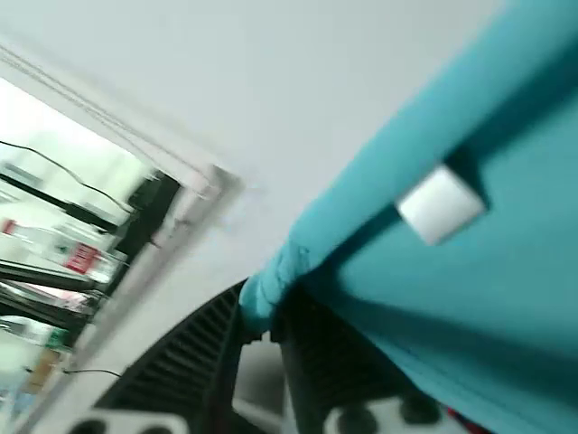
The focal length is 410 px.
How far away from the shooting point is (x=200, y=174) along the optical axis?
0.67 meters

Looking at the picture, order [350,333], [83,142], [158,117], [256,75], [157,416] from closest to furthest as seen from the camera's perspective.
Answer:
1. [157,416]
2. [350,333]
3. [256,75]
4. [158,117]
5. [83,142]

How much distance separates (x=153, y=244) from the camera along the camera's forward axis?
2.685 ft

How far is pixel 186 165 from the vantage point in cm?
66.5

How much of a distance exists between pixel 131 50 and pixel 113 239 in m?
0.53

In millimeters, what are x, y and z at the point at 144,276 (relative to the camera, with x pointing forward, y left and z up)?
(868, 304, -125)

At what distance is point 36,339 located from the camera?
144.3cm

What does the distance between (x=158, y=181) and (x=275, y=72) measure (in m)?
0.37

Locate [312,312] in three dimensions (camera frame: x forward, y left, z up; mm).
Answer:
(115, -7, -27)

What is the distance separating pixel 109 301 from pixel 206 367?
0.99 meters

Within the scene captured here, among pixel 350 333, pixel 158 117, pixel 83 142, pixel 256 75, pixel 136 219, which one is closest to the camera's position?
pixel 350 333

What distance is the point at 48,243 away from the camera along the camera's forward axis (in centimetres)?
95.6

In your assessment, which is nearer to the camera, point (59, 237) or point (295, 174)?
point (295, 174)

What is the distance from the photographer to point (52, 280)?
3.904ft

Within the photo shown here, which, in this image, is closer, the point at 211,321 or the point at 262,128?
the point at 211,321

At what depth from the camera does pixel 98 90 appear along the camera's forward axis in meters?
0.62

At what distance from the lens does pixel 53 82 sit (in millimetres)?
633

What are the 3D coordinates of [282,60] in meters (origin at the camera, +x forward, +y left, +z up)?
(0.535, 0.007, 0.206)

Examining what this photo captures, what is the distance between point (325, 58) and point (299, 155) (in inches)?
6.00

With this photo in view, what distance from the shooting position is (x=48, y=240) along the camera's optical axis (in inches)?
37.77

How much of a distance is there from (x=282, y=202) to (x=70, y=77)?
0.37 m

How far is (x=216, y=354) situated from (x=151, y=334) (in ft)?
3.45

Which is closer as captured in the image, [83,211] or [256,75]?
[256,75]
